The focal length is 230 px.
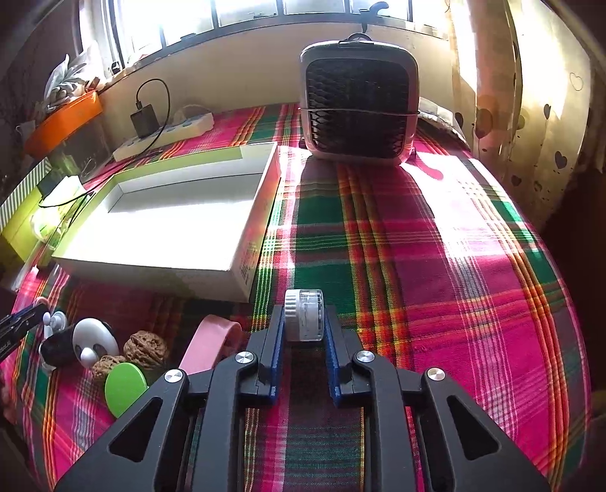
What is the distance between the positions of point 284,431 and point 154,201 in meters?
0.259

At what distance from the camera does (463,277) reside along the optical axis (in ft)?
0.446

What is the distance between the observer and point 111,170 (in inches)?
14.10

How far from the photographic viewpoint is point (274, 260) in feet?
0.526

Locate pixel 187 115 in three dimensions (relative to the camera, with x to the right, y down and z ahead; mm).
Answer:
(-240, -293, 387)

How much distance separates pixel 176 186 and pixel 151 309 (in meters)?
0.158

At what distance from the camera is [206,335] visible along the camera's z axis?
0.106 m

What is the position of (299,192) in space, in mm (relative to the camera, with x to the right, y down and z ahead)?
(-2, -56, 209)

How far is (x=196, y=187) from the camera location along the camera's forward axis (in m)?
0.229

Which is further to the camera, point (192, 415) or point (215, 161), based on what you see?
point (215, 161)

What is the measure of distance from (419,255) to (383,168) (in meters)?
0.120

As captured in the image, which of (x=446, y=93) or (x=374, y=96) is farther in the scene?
(x=446, y=93)

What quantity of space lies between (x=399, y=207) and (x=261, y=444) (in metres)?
0.198

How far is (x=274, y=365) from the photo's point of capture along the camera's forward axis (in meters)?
0.076

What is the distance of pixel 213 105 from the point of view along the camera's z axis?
43.7 centimetres

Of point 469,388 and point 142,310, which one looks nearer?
point 469,388

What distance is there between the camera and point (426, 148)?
0.265m

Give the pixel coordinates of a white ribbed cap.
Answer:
[305,316]
